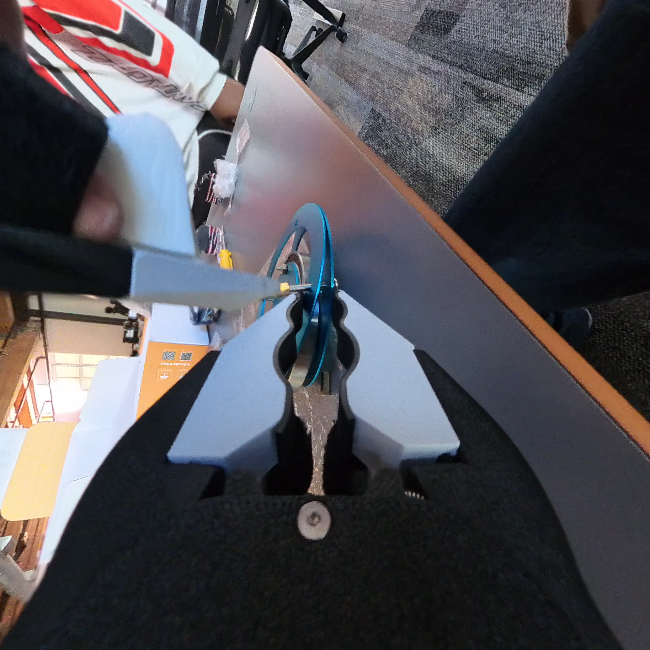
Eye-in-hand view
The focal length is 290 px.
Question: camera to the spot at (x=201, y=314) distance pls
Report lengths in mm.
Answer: approximately 456 millimetres

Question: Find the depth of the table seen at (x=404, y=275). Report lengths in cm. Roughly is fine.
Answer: approximately 15 centimetres

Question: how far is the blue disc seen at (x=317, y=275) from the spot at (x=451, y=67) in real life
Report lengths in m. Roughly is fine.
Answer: approximately 1.41 metres

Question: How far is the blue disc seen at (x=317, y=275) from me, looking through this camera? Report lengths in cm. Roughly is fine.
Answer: approximately 14 centimetres

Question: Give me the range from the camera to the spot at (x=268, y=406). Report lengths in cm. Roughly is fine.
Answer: approximately 8 centimetres

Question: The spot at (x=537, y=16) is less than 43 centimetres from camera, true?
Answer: no

